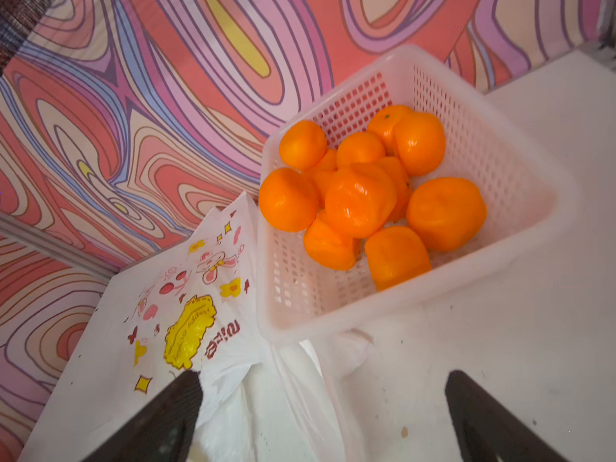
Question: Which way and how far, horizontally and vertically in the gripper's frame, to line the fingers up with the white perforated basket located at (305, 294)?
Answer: Left by 2.2 centimeters, then down by 10.4 centimeters

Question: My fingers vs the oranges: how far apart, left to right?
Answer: Right by 3.9 centimeters

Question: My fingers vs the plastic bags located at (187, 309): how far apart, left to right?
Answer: Left by 21.0 centimeters

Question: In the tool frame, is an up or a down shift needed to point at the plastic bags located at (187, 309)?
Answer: Down

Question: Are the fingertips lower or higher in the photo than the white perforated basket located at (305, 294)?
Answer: Lower

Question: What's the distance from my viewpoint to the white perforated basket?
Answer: 30.3 centimeters

